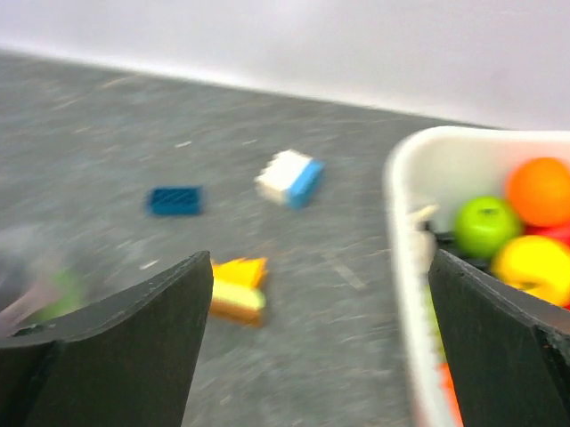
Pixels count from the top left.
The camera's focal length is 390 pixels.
To be in the horizontal centre of the wrist-camera image, the green apple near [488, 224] would need to be nudged to the left.
Best lateral move for the gripper to clear the orange near [542, 190]: left.
